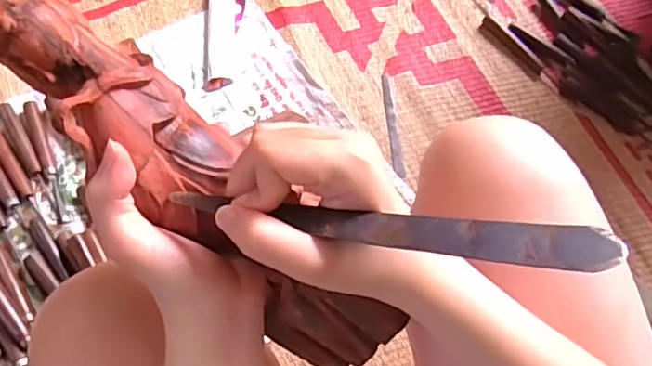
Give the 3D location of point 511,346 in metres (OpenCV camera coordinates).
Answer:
(0.091, 0.081, 0.277)

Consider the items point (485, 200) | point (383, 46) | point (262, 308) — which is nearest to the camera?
point (262, 308)

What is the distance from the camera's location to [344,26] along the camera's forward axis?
0.847 metres

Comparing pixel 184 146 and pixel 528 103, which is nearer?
pixel 184 146

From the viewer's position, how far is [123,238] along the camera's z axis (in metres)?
0.263

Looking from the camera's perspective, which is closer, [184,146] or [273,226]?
[273,226]

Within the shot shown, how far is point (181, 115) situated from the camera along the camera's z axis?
299mm

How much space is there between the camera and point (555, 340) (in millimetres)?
304

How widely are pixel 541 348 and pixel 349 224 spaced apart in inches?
4.91

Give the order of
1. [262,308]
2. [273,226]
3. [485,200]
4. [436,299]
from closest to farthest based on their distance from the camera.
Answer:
[273,226]
[436,299]
[262,308]
[485,200]

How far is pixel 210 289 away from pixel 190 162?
6.5 centimetres

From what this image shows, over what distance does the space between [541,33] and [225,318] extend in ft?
2.379

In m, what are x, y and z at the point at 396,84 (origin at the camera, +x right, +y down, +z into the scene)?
(0.101, -0.141, 0.807)

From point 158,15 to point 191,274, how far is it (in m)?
0.675

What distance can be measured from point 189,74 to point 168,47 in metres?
0.056

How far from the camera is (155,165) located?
0.276 m

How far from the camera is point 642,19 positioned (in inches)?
33.19

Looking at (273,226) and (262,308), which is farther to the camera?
(262,308)

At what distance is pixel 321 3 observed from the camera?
0.861 meters

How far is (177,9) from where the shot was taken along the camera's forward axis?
854 mm

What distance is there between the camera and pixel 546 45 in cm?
82.7

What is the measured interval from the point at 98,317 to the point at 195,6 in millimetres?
635

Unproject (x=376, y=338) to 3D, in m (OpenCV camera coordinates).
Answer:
(0.029, 0.090, 0.326)
